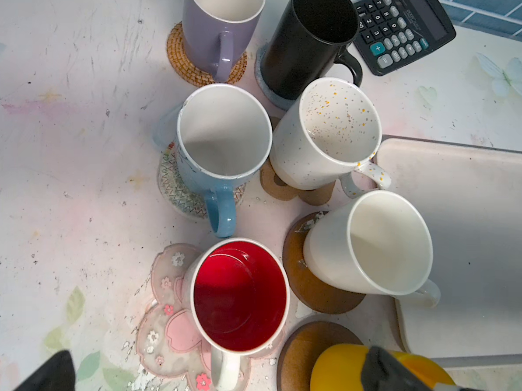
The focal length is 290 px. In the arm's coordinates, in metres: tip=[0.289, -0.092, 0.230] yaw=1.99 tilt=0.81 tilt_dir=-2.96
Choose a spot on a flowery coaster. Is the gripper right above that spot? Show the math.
Flowery coaster: at (167, 314)
Where the gripper would land: (163, 314)
Error right in the image ≈ 0.004 m
Error up in the image ≈ 0.001 m
Image right, in the arm's axes = (cos(yaw), sin(yaw)) = (cos(1.99), sin(1.99)) = (-0.407, 0.913)
Image up, in the arm's axes = (-sin(yaw), cos(yaw)) = (-0.913, -0.407)
Move = error right × image right + error up × image up = 0.004 × (-0.407, 0.913) + 0.001 × (-0.913, -0.407) = (-0.003, 0.003) m
New position = tip + move = (0.289, -0.092) + (-0.003, 0.003) = (0.286, -0.089) m
Length of the move = √((-0.003)² + 0.003²) = 0.004 m
Lined up (within 0.02 m)? 0.004 < 0.02, so yes
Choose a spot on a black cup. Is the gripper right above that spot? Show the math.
Black cup: at (308, 36)
Where the gripper would land: (163, 314)
Error right in the image ≈ 0.131 m
Error up in the image ≈ 0.256 m
Image right, in the arm's axes = (cos(yaw), sin(yaw)) = (cos(1.99), sin(1.99)) = (-0.407, 0.913)
Image up, in the arm's axes = (-sin(yaw), cos(yaw)) = (-0.913, -0.407)
Move = error right × image right + error up × image up = 0.131 × (-0.407, 0.913) + 0.256 × (-0.913, -0.407) = (-0.287, 0.015) m
New position = tip + move = (0.289, -0.092) + (-0.287, 0.015) = (0.002, -0.077) m
Length of the move = √((-0.287)² + 0.015²) = 0.287 m
Lined up (within 0.02 m)? 0.287 ≥ 0.02, so no
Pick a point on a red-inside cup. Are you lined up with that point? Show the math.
Red-inside cup: at (240, 295)
Where the gripper would land: (163, 314)
Error right in the image ≈ 0.079 m
Error up in the image ≈ 0.015 m
Image right, in the arm's axes = (cos(yaw), sin(yaw)) = (cos(1.99), sin(1.99)) = (-0.407, 0.913)
Image up, in the arm's axes = (-sin(yaw), cos(yaw)) = (-0.913, -0.407)
Move = error right × image right + error up × image up = 0.079 × (-0.407, 0.913) + 0.015 × (-0.913, -0.407) = (-0.046, 0.066) m
New position = tip + move = (0.289, -0.092) + (-0.046, 0.066) = (0.243, -0.026) m
Length of the move = √((-0.046)² + 0.066²) = 0.080 m
Lined up (within 0.02 m)? 0.080 ≥ 0.02, so no
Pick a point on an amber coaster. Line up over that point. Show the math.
Amber coaster: at (294, 363)
Where the gripper would land: (163, 314)
Error right in the image ≈ 0.136 m
Error up in the image ≈ -0.048 m
Image right, in the arm's axes = (cos(yaw), sin(yaw)) = (cos(1.99), sin(1.99)) = (-0.407, 0.913)
Image up, in the arm's axes = (-sin(yaw), cos(yaw)) = (-0.913, -0.407)
Move = error right × image right + error up × image up = 0.136 × (-0.407, 0.913) + (-0.048) × (-0.913, -0.407) = (-0.012, 0.144) m
New position = tip + move = (0.289, -0.092) + (-0.012, 0.144) = (0.277, 0.052) m
Length of the move = √((-0.012)² + 0.144²) = 0.144 m
Already lined up (within 0.02 m)? 0.144 ≥ 0.02, so no
